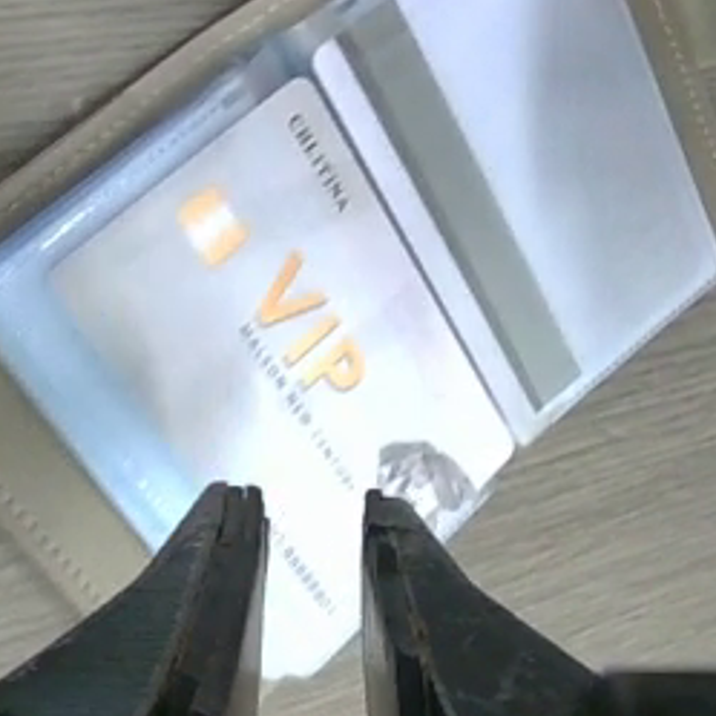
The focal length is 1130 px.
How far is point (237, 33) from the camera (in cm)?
18.6
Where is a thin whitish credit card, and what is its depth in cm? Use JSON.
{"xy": [257, 300], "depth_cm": 18.6}
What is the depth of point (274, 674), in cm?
20.6
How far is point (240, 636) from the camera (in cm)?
9.8
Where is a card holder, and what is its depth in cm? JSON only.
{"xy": [404, 202], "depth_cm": 19.7}
